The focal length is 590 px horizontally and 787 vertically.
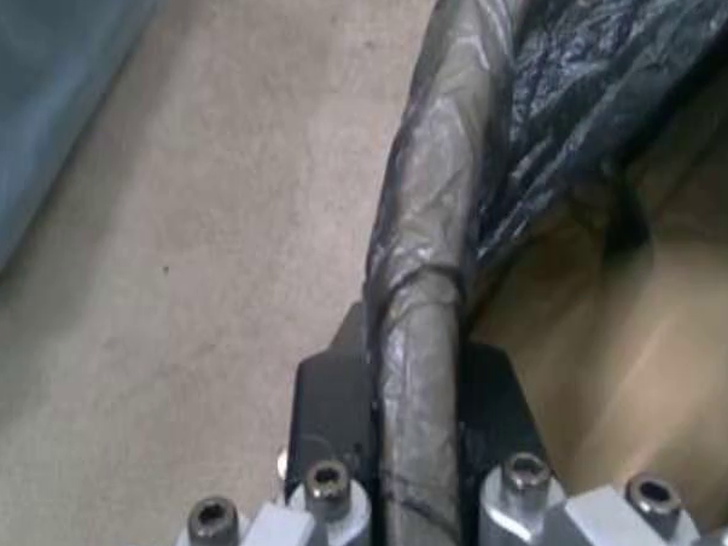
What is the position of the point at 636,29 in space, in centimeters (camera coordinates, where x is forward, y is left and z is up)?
(15.6, -6.9, 4.6)

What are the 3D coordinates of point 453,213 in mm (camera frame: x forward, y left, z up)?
(123, -18, 9)

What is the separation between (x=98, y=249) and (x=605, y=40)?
22.92 inches

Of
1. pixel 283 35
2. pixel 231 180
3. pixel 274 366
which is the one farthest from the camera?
pixel 283 35

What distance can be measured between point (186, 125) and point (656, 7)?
25.95 inches

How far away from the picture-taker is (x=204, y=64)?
2.626ft

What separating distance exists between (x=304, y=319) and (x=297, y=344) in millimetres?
26

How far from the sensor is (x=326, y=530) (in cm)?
9.8

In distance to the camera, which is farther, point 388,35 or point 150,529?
point 388,35

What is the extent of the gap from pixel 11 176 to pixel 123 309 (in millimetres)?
162

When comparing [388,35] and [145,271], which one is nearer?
[145,271]

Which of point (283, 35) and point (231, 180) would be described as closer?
point (231, 180)

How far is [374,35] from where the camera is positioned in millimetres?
882

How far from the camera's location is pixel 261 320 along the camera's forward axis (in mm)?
602

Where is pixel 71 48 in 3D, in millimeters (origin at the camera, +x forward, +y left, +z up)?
(529, 261, 149)

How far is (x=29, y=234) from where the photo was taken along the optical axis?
0.62m

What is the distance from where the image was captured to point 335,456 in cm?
10.9

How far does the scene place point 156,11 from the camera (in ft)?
2.79

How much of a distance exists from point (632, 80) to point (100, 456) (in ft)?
1.61

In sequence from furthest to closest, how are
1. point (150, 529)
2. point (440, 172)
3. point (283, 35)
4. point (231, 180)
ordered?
point (283, 35), point (231, 180), point (150, 529), point (440, 172)

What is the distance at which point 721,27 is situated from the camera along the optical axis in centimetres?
16.1

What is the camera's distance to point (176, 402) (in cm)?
54.6

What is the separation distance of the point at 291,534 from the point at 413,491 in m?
0.03
